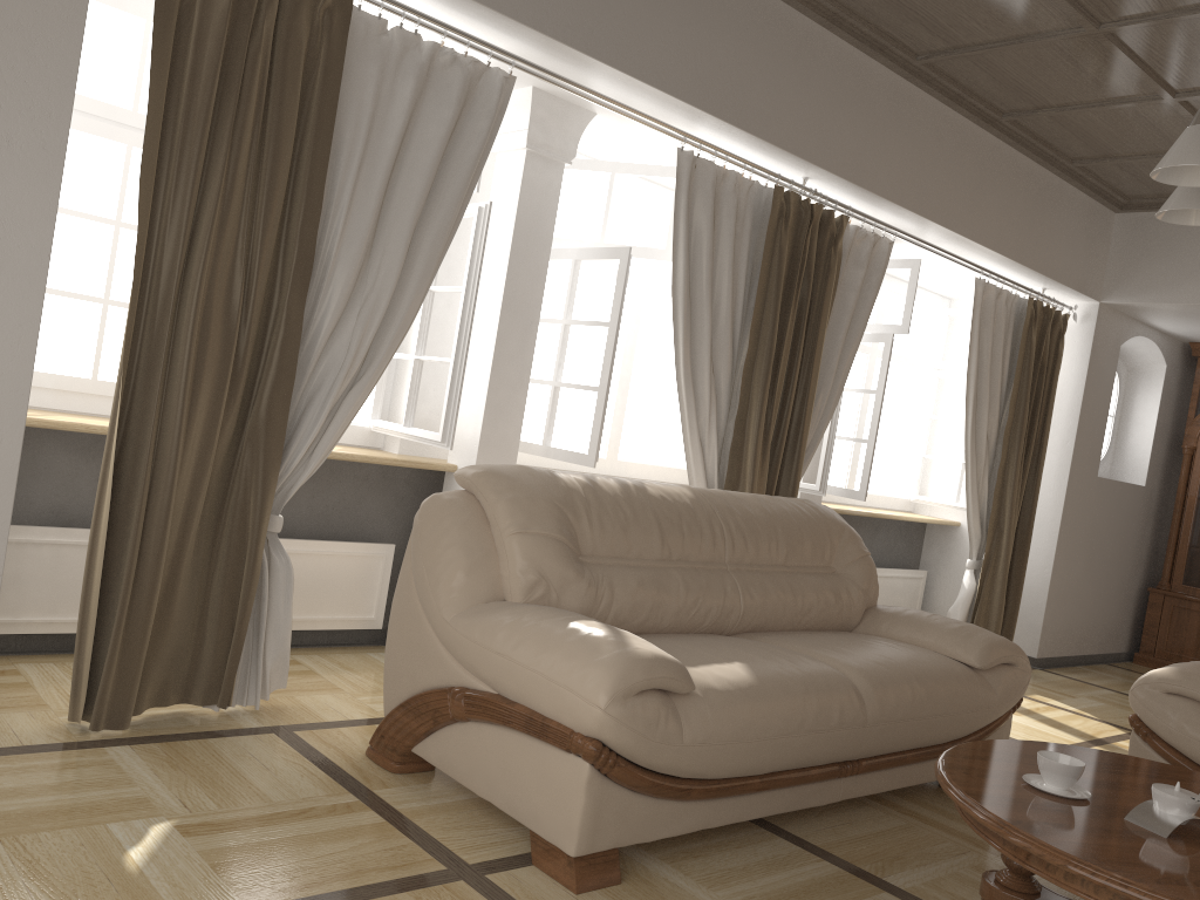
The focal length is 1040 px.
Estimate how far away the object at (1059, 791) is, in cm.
243.4
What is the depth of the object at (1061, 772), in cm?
243.8
